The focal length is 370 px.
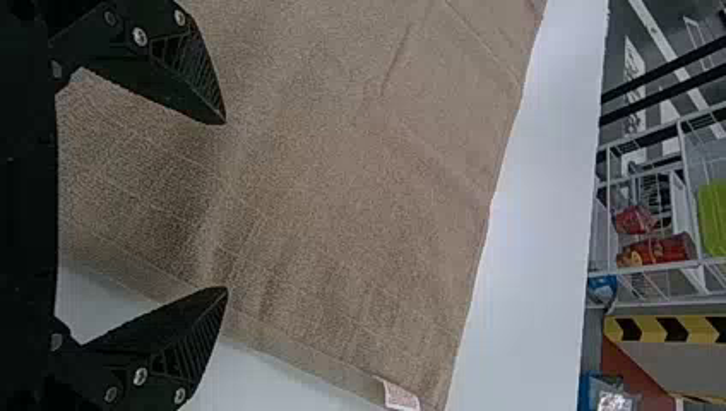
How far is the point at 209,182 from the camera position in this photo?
220 millimetres

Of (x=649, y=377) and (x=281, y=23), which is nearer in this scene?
(x=281, y=23)

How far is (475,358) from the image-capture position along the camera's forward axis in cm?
30.2

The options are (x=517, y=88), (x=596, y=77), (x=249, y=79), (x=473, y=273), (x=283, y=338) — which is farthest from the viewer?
(x=596, y=77)

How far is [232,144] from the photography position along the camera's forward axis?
0.234 metres

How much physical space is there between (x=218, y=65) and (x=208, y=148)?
0.195 ft

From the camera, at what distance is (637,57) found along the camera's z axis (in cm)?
394.1

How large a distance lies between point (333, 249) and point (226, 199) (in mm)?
77

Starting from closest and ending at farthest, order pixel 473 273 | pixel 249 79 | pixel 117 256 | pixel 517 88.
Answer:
1. pixel 117 256
2. pixel 249 79
3. pixel 473 273
4. pixel 517 88

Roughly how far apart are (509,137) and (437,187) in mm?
149

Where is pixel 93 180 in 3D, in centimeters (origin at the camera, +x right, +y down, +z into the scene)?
(-13.9, -1.2, 18.7)

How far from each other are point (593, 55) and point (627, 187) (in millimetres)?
1817

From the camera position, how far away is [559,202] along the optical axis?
0.450 m

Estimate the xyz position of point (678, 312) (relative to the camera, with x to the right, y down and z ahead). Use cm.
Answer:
(149.3, 52.3, 177.3)

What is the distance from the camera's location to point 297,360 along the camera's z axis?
0.724 feet

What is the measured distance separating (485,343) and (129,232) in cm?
27.4

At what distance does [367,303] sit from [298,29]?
0.215m

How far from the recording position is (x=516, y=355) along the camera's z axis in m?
0.332

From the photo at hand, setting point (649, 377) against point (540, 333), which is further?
point (649, 377)

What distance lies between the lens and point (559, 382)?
1.169 ft

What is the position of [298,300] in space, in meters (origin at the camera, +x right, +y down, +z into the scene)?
(-0.044, 0.060, 0.232)

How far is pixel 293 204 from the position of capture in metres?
0.247

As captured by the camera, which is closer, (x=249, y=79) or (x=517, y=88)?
(x=249, y=79)
